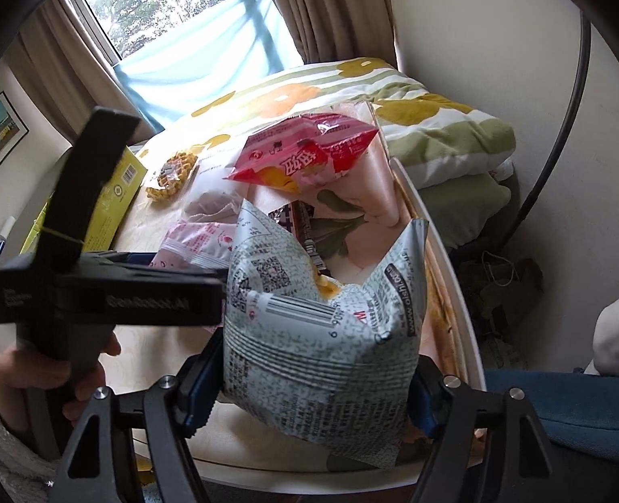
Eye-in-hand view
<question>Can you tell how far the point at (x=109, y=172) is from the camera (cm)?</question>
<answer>8.2 centimeters.</answer>
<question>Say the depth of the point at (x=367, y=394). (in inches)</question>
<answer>2.8 inches.</answer>
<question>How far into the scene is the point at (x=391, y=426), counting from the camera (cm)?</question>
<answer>7.4 centimeters.</answer>
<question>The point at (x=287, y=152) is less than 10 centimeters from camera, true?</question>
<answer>Nope.</answer>
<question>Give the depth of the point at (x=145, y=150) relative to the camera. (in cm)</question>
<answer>99.3 centimeters.</answer>
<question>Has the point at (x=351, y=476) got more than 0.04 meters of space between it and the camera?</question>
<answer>Yep.</answer>
